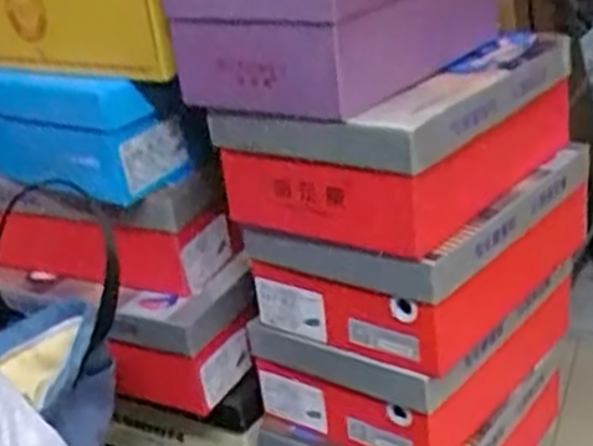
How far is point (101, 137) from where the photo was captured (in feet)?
2.788

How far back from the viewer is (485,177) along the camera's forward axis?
0.721m

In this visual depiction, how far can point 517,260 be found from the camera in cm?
81.3

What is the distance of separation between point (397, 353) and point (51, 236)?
40.8 centimetres

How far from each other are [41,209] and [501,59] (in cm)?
48.9

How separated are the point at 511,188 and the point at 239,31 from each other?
26.8cm

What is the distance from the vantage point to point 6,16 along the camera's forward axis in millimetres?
871

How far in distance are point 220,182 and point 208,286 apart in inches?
5.08

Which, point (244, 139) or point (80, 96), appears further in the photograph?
point (80, 96)

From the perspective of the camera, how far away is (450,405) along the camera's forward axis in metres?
0.786

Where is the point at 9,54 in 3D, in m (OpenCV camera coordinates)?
(-0.285, -0.168, 0.890)

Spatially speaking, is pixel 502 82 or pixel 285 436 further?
pixel 285 436

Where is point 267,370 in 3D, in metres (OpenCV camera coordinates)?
(-0.029, 0.149, 0.890)

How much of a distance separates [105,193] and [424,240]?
13.09 inches

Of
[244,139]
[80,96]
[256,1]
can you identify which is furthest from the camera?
[80,96]

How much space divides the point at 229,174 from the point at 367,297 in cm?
17.0

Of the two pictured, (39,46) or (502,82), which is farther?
(39,46)

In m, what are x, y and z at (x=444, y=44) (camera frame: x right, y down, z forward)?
(0.137, -0.166, 0.829)

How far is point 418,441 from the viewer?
79.1cm

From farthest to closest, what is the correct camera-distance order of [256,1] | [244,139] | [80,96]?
[80,96], [244,139], [256,1]

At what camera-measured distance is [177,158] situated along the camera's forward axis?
2.794 ft

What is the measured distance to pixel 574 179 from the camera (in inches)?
33.42

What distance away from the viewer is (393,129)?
66.8 cm
